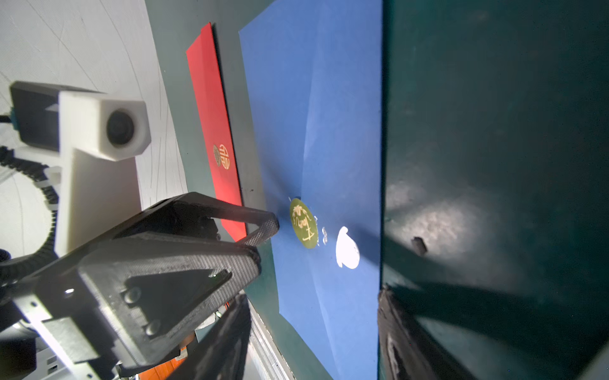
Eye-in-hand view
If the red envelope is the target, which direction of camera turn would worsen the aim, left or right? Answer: right
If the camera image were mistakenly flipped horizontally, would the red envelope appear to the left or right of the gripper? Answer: right
